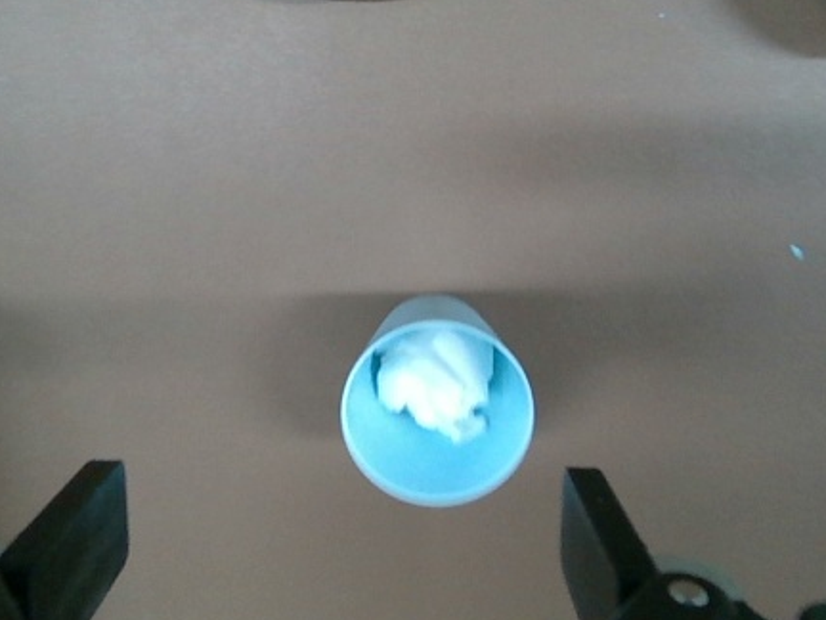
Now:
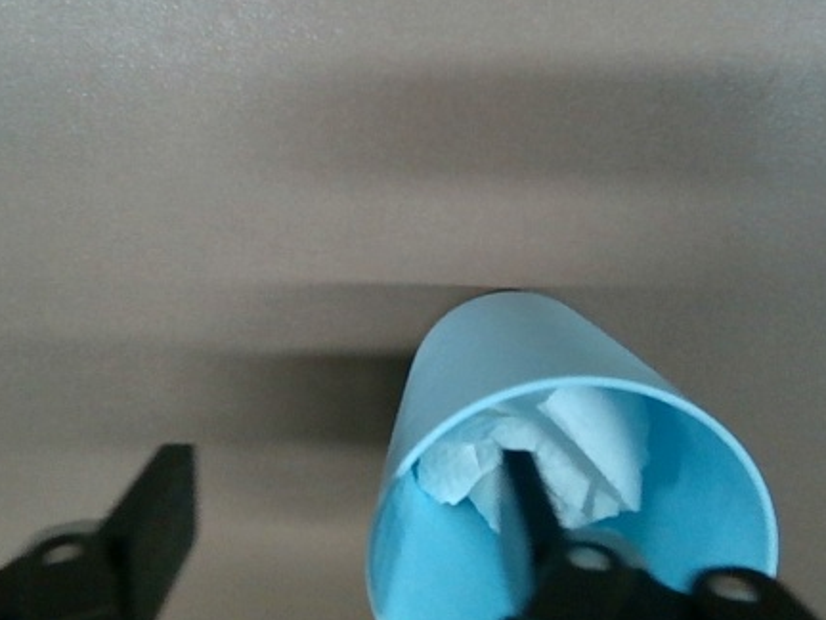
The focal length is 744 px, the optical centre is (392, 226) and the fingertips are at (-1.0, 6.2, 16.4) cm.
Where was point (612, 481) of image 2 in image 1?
[472, 386]
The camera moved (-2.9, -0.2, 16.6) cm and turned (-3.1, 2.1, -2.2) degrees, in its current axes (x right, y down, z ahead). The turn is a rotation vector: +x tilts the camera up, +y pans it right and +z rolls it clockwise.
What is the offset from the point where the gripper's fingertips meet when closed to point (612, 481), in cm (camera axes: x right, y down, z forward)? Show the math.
Same point in image 1: (472, 386)
Lens distortion: small
Without the rotation = (472, 386) rotated by (3.1, -2.1, 2.2) degrees = (438, 346)
Shift in x = 438 - 612 = -174 px
Pixels from centre = 438 - 392 = 46 px
Depth = (focal length * move right - pixels from centre * move ahead) / shift = (744 * (-2.9) - 46 * 16.6) / (-174) = (-2157.6 - 763.6) / (-174) = -2921.2 / (-174) = 16.8 cm
Right of the camera = (x - centre x) * depth / focal length = (612 - 392) * 16.8 / 744 = 5.0 cm
Down from the camera = (y - centre y) * depth / focal length = (481 - 226) * 16.8 / 744 = 5.8 cm
From the fingertips = (right, down, depth) - fingertips = (5.0, 5.8, 16.8) - (-1.0, 6.2, 16.4) = (6.0, -0.4, 0.4) cm
Between the fingers? no
